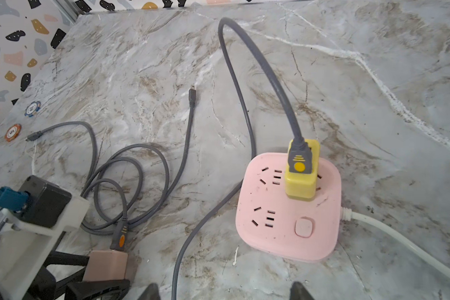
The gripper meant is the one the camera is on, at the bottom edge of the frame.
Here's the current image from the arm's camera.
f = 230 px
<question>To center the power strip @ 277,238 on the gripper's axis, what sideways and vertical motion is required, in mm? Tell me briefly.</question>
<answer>It's 48mm right and 65mm down.</answer>
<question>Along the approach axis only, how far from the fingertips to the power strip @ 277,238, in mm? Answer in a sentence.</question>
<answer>The approach depth from the fingertips to the power strip @ 277,238 is about 101mm.</answer>
